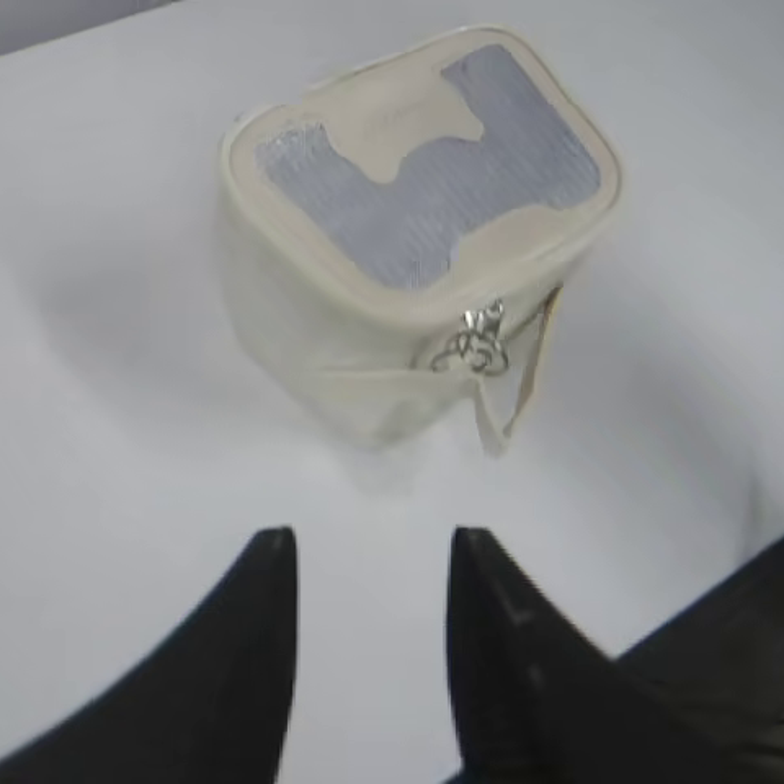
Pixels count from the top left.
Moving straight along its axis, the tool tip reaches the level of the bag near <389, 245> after 24.6 centimetres.
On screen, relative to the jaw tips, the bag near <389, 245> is higher.
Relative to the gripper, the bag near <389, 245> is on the right.
